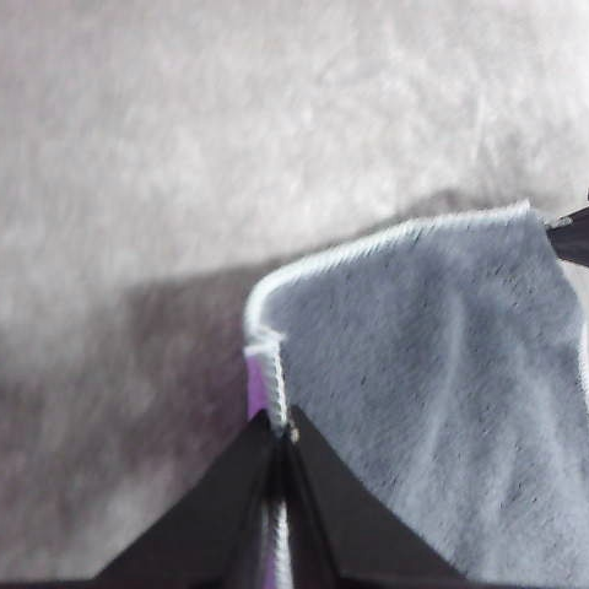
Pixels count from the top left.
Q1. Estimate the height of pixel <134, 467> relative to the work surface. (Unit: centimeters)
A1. 0.0

